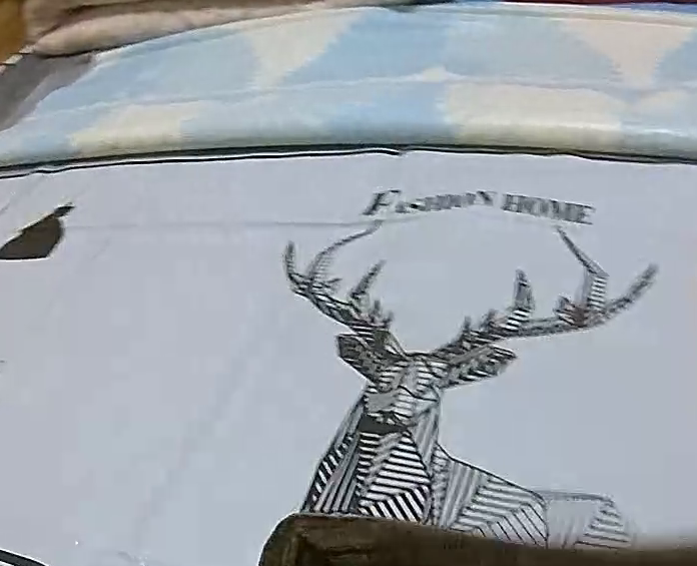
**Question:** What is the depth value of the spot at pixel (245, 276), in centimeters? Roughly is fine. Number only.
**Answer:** 39

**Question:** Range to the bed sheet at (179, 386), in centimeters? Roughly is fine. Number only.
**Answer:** 33

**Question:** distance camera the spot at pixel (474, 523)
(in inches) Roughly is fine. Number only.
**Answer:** 10

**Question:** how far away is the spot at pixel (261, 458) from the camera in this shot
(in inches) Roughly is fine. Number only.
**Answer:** 11

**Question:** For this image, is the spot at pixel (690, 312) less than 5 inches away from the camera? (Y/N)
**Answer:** N

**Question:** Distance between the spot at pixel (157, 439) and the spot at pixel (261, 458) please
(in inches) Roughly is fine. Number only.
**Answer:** 2

